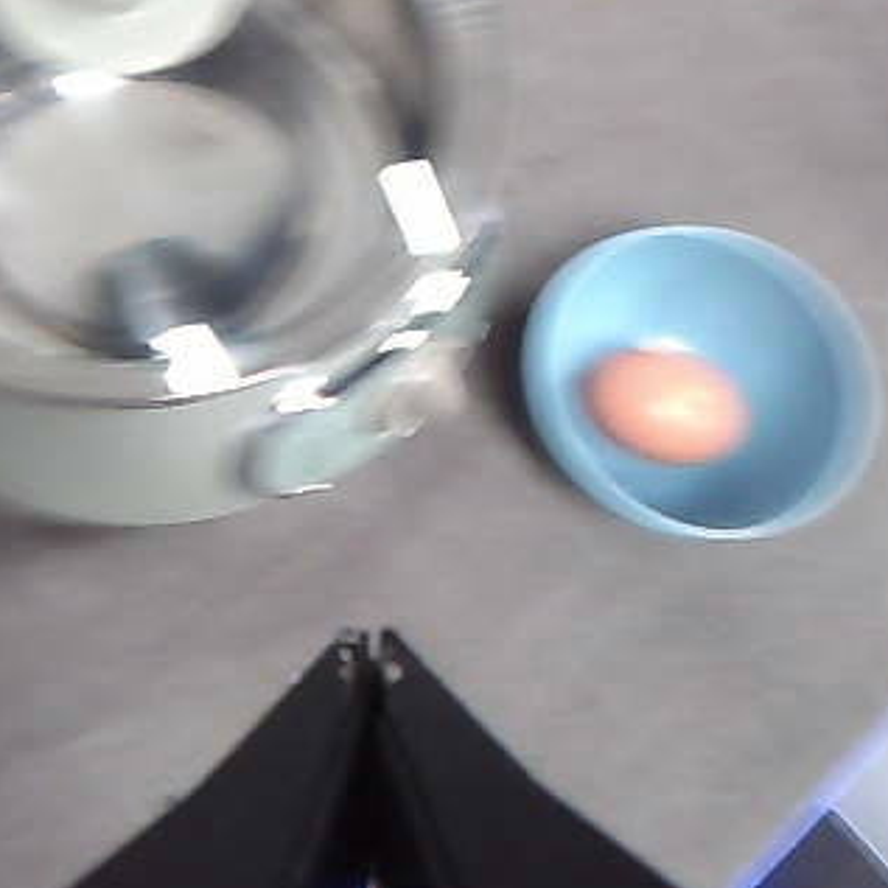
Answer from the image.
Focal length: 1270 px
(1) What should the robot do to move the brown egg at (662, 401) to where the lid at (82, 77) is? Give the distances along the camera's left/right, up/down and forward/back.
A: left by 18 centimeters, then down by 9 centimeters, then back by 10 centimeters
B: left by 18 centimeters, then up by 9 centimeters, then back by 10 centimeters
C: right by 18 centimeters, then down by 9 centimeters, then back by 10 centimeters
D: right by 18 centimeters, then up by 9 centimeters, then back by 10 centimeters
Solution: B
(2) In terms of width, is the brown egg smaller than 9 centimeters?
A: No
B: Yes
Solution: B
